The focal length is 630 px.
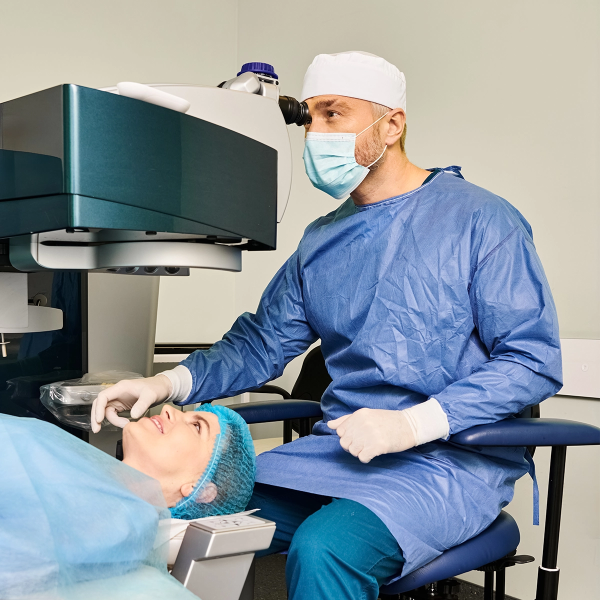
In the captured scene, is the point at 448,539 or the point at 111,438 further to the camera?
the point at 111,438

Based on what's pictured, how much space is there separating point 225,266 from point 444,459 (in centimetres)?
52

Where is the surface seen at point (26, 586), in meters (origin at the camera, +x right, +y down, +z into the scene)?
(-0.24, 0.26, 0.57)

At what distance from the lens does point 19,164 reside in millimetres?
795

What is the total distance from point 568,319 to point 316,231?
2.76 ft

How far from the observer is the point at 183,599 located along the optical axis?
0.63 meters

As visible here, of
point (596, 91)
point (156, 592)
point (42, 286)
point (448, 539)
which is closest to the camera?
point (156, 592)

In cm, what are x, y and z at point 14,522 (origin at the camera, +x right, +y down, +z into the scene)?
(-27, 21, 59)

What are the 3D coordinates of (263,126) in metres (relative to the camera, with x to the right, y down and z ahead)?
(-0.06, -0.29, 1.07)

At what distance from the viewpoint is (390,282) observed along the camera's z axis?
4.01 feet

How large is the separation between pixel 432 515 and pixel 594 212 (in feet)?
3.60

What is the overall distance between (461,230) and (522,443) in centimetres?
41

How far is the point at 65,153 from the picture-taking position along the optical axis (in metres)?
0.74

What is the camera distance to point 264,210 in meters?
0.95

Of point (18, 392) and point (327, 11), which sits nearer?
point (18, 392)

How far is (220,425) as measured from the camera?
1.13 m

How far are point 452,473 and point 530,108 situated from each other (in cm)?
122

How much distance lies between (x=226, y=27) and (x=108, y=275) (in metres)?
1.98

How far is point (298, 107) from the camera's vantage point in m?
1.20

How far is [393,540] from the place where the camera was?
976mm

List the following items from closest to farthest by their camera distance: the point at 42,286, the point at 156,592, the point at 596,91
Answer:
the point at 156,592 → the point at 42,286 → the point at 596,91

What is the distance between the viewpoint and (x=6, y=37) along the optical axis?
90.3 inches

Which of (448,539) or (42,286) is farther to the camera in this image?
(42,286)
